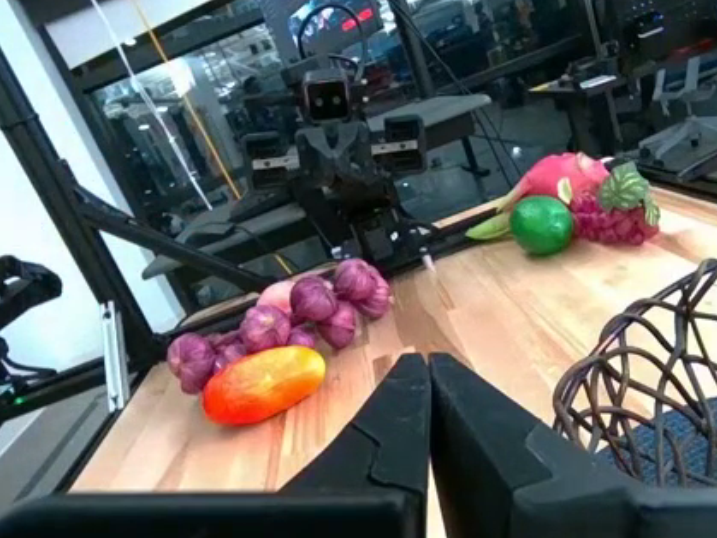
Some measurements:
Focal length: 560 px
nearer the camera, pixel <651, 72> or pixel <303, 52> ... Pixel <303, 52>
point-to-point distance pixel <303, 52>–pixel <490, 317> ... 0.88 m
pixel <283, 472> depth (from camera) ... 0.43 m
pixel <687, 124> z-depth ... 3.48 m
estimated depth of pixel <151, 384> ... 0.72 m
